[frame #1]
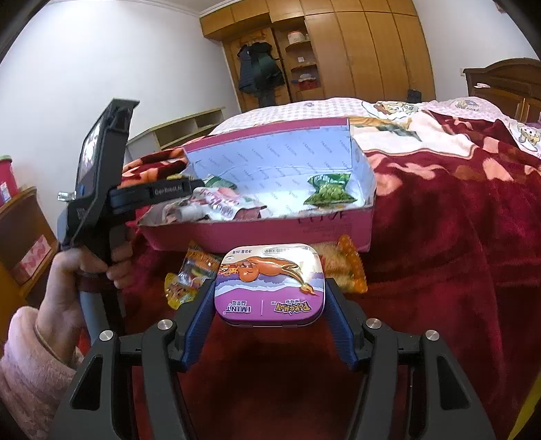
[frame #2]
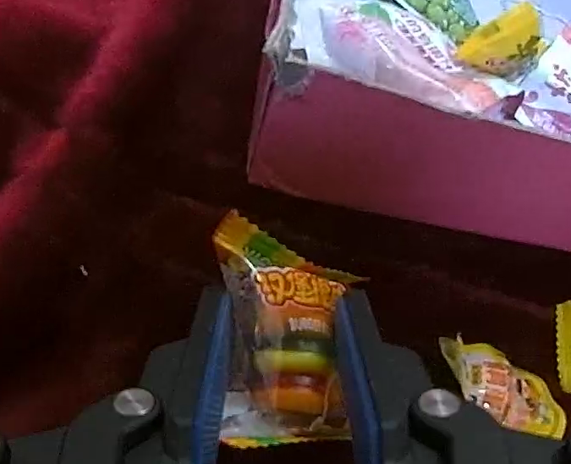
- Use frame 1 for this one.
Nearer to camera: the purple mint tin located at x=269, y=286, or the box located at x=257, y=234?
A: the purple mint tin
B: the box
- A
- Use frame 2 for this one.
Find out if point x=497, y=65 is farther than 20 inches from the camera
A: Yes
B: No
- B
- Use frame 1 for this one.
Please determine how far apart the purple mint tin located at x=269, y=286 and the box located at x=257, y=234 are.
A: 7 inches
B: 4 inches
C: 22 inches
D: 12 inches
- B
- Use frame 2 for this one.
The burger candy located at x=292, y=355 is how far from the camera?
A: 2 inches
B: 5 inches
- B
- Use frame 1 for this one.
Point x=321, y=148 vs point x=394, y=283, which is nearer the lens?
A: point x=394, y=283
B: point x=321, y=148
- A
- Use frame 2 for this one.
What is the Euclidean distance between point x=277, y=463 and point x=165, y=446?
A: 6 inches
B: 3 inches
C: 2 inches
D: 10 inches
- C
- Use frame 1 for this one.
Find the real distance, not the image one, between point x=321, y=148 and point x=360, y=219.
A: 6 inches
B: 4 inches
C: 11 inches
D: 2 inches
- A
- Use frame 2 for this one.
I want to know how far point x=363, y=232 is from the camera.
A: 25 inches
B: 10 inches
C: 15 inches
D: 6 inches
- D
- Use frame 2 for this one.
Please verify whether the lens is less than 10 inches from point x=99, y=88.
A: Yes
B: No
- A
